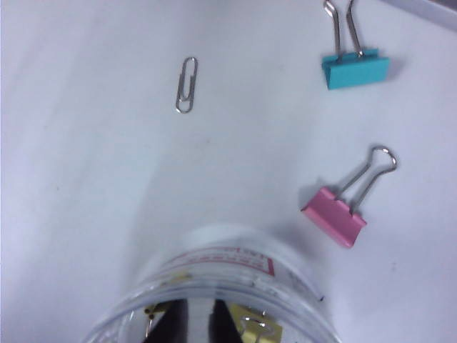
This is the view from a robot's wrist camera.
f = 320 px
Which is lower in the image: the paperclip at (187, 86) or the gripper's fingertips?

The gripper's fingertips

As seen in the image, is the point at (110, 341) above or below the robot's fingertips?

Below

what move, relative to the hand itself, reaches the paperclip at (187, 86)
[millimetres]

Left by 16mm; up by 33mm; forward by 98mm

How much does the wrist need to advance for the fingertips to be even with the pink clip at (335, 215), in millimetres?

54mm

